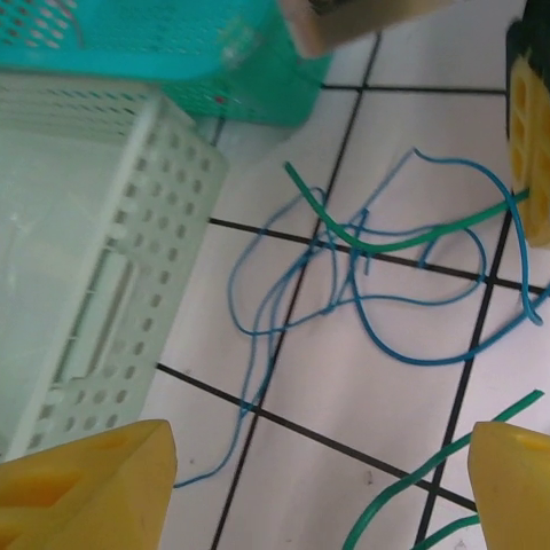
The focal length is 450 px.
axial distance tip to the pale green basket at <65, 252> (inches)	9.9
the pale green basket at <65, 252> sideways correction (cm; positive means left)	19.7
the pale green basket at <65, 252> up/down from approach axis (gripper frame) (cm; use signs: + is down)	6.6
